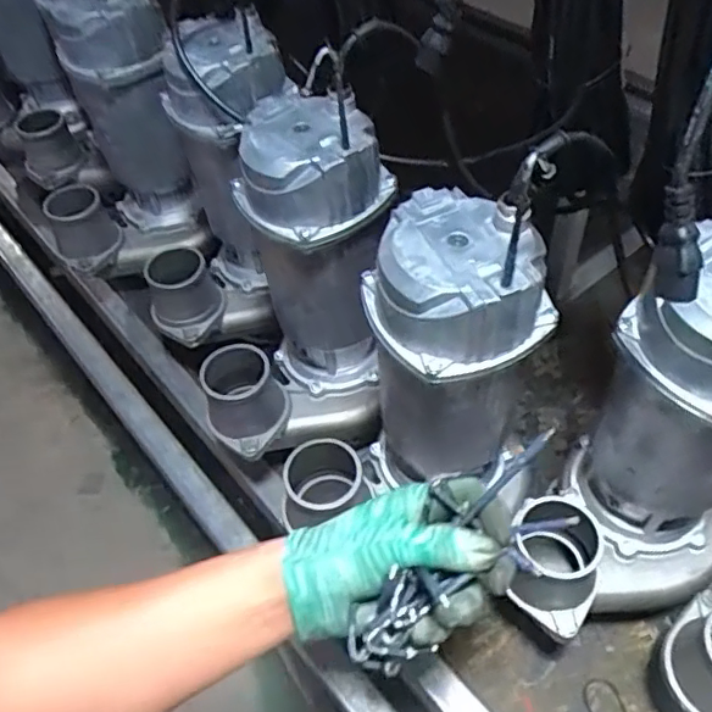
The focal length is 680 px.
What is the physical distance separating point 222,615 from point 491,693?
0.341 meters

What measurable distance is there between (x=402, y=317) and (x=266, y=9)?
0.458 meters

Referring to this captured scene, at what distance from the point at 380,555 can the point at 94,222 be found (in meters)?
0.739

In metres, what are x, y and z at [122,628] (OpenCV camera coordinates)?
(-0.148, 0.173, 0.434)

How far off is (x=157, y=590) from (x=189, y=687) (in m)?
0.064

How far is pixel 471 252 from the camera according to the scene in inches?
18.74

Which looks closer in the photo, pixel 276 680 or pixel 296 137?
pixel 296 137

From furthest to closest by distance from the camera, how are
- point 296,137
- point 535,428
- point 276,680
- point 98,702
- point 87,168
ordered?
1. point 276,680
2. point 87,168
3. point 535,428
4. point 296,137
5. point 98,702

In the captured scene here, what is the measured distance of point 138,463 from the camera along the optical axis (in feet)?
5.936

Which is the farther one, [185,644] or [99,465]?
[99,465]

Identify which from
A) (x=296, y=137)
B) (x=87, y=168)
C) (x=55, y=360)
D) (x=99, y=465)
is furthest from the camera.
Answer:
(x=55, y=360)

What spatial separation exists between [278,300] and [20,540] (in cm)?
149.2

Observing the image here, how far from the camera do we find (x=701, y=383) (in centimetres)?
44.9

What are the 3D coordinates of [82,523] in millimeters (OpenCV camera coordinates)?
(-725, 444, 1811)

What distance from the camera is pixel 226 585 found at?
1.451 ft

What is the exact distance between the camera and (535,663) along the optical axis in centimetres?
66.6

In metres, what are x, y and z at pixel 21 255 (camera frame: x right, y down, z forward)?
(-0.553, -0.166, 1.129)

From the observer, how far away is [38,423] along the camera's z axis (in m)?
2.004

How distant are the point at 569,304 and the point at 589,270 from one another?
67 mm

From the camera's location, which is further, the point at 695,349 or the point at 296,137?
the point at 296,137

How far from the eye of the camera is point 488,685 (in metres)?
0.657

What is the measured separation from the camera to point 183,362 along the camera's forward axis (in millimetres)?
936

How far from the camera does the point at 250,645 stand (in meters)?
0.442
